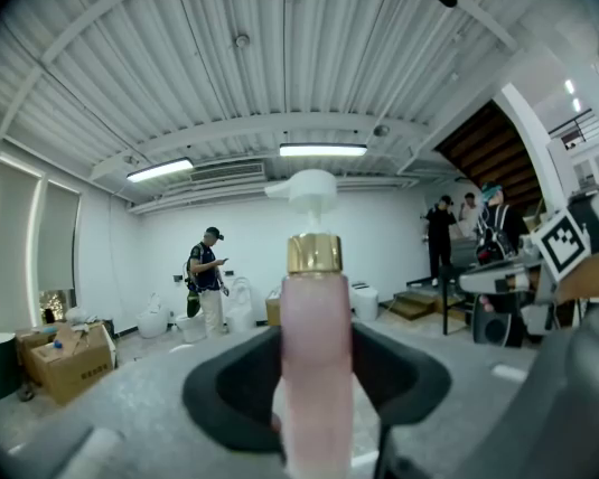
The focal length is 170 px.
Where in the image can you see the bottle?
(314,349)

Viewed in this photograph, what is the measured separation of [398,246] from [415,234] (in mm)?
561

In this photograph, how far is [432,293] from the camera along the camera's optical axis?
2277mm

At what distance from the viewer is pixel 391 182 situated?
9.402 feet

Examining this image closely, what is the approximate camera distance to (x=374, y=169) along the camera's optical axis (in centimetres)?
289.1

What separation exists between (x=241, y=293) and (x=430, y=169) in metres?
4.000

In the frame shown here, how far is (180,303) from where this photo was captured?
2.547 m

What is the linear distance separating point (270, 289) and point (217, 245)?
1170mm

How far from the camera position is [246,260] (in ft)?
9.059

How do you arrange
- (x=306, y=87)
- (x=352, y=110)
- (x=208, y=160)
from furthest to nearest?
(x=208, y=160) → (x=352, y=110) → (x=306, y=87)

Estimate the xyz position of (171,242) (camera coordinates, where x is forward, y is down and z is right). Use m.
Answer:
(2.685, 0.037, -2.322)

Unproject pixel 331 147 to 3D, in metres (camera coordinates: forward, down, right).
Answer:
(1.748, -1.041, 0.356)

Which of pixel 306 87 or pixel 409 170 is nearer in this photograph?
pixel 306 87

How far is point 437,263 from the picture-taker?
2.425 m

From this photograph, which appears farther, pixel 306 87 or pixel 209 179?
pixel 209 179

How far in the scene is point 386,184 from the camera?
119.47 inches

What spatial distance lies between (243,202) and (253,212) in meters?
0.268

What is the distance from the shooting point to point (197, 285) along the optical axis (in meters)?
1.668
